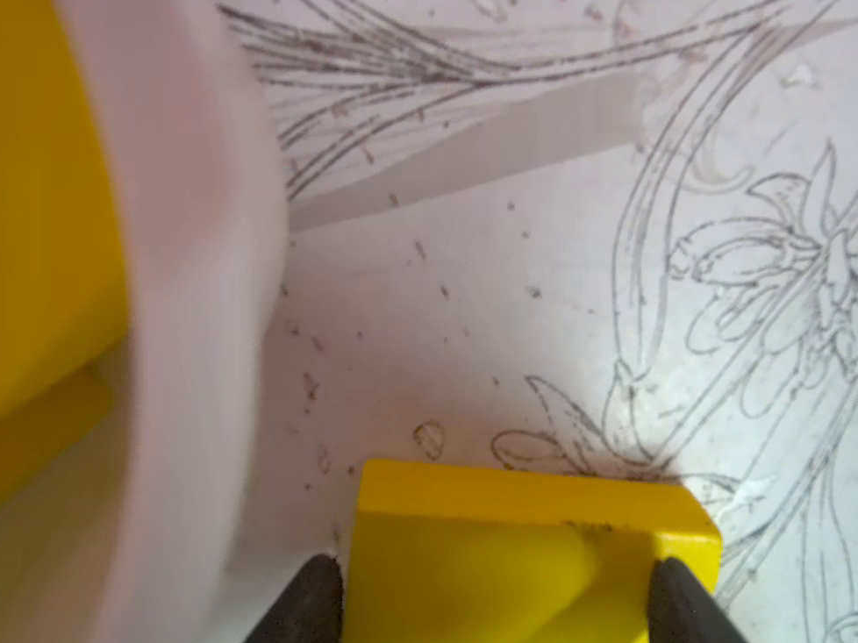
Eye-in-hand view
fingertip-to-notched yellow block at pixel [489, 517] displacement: left 0.2cm, up 1.3cm, forward 0.3cm
